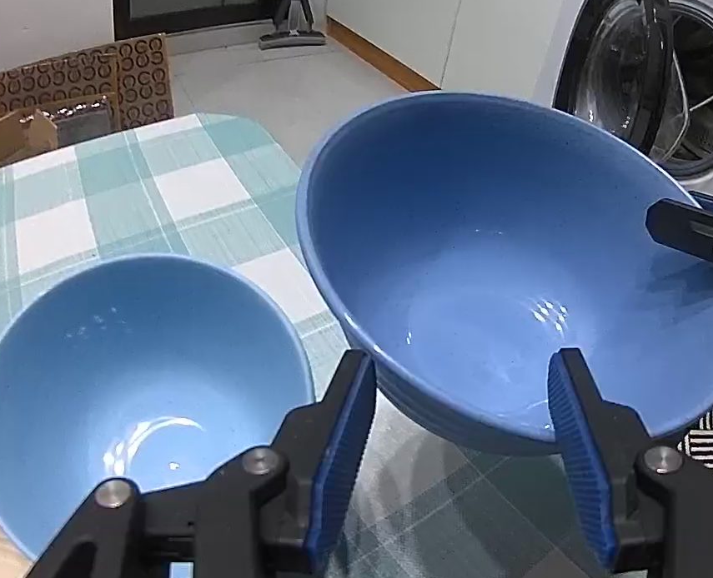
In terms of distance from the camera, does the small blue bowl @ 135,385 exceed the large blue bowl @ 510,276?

Yes.

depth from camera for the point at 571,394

9.6 cm.

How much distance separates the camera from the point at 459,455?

30.1 cm.

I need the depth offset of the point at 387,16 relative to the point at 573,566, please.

135.3 cm.

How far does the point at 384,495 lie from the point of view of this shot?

27.9 cm.

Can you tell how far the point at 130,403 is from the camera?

27.0 cm.

